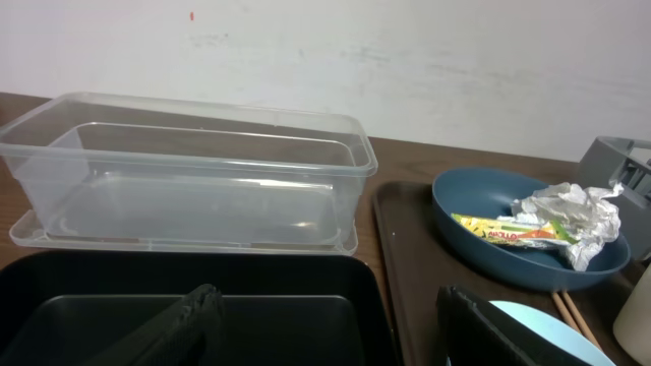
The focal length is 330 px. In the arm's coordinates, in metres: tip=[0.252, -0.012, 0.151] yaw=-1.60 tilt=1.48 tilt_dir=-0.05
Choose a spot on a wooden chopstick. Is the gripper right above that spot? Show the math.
Wooden chopstick: pixel (568, 313)
Where the gripper would land: below the picture
Offset right in the picture ≈ 0.253 m
Offset up in the picture ≈ 0.135 m
Picture right, in the arm's axes = (cos(yaw), sin(yaw)) = (cos(-1.60), sin(-1.60)) = (-0.029, -1.000)
Picture up, in the arm's axes = (-sin(yaw), cos(yaw)) = (1.000, -0.029)
Move = offset right × picture right + offset up × picture up = 0.253 × (-0.029, -1.000) + 0.135 × (1.000, -0.029) = (0.128, -0.257) m
Target = tip + move = (0.252, -0.012) + (0.128, -0.257) = (0.380, -0.269) m
Length of the move = √(0.128² + (-0.257)²) = 0.287 m
Lined up (within 0.02 m)? 0.287 ≥ 0.02, so no
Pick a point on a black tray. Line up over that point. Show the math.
Black tray: pixel (303, 319)
Where the gripper would land: below the picture
Offset right in the picture ≈ 0.006 m
Offset up in the picture ≈ 0.109 m
Picture right, in the arm's axes = (cos(yaw), sin(yaw)) = (cos(-1.60), sin(-1.60)) = (-0.029, -1.000)
Picture up, in the arm's axes = (-sin(yaw), cos(yaw)) = (1.000, -0.029)
Move = offset right × picture right + offset up × picture up = 0.006 × (-0.029, -1.000) + 0.109 × (1.000, -0.029) = (0.109, -0.009) m
Target = tip + move = (0.252, -0.012) + (0.109, -0.009) = (0.361, -0.021) m
Length of the move = √(0.109² + (-0.009)²) = 0.109 m
Already lined up (within 0.02 m)? 0.109 ≥ 0.02, so no
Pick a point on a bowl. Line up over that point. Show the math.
Bowl: pixel (475, 191)
Where the gripper would land: below the picture
Offset right in the picture ≈ 0.225 m
Offset up in the picture ≈ 0.316 m
Picture right, in the arm's axes = (cos(yaw), sin(yaw)) = (cos(-1.60), sin(-1.60)) = (-0.029, -1.000)
Picture up, in the arm's axes = (-sin(yaw), cos(yaw)) = (1.000, -0.029)
Move = offset right × picture right + offset up × picture up = 0.225 × (-0.029, -1.000) + 0.316 × (1.000, -0.029) = (0.309, -0.234) m
Target = tip + move = (0.252, -0.012) + (0.309, -0.234) = (0.561, -0.246) m
Length of the move = √(0.309² + (-0.234)²) = 0.388 m
Already lined up (within 0.02 m)? 0.388 ≥ 0.02, so no
